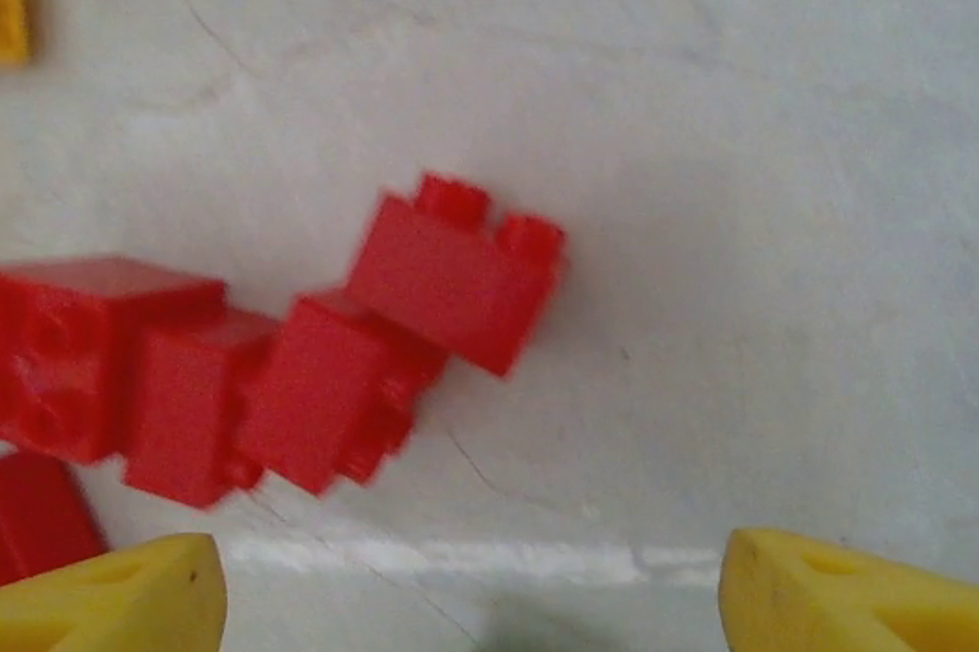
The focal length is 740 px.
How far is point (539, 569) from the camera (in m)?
0.151
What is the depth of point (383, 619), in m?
0.162
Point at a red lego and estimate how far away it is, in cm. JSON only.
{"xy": [468, 285], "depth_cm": 11.6}
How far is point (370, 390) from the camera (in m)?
0.125
